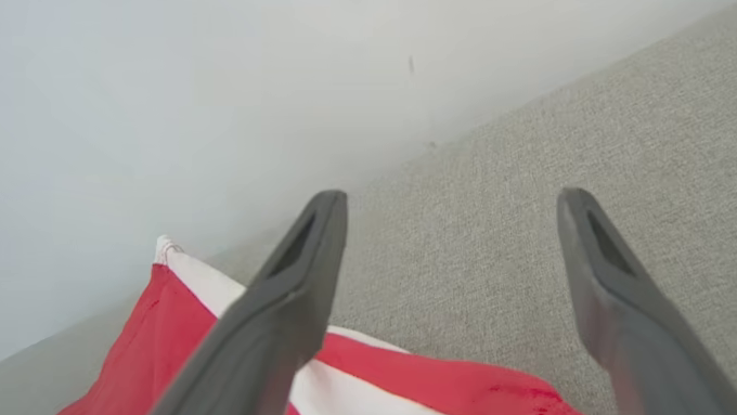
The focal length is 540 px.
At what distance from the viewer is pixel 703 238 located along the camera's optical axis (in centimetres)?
18.5

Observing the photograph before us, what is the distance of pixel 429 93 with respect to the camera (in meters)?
0.503

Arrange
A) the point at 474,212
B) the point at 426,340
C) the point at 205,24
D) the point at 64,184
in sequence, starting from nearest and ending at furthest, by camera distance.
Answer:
the point at 426,340
the point at 474,212
the point at 205,24
the point at 64,184

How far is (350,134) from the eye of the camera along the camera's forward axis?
54.4 centimetres

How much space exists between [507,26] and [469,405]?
1.239ft

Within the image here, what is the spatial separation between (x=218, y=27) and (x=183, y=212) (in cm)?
23.6

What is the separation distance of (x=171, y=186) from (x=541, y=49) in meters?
0.411

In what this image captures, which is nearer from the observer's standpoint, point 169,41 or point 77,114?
point 169,41

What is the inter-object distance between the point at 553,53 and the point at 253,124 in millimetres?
299

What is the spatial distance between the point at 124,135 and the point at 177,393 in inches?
21.66

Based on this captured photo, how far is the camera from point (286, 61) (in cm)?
49.4

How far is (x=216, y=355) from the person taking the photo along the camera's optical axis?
7.7 centimetres

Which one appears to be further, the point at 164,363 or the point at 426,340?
the point at 164,363

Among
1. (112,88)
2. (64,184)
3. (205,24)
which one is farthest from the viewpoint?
(64,184)

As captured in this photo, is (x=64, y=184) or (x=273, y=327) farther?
(x=64, y=184)

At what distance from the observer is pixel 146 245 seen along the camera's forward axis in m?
0.674

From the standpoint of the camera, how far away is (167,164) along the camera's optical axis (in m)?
0.590

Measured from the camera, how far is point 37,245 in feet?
2.267

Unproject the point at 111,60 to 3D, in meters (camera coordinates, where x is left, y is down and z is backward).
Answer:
(0.230, -0.134, -0.512)

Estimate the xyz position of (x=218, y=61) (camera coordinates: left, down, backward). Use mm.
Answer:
(135, -134, -501)

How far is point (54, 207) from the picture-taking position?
647 millimetres

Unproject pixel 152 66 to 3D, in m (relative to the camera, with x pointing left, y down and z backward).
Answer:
(0.195, -0.129, -0.512)

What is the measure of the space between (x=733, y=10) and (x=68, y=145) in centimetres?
60.5
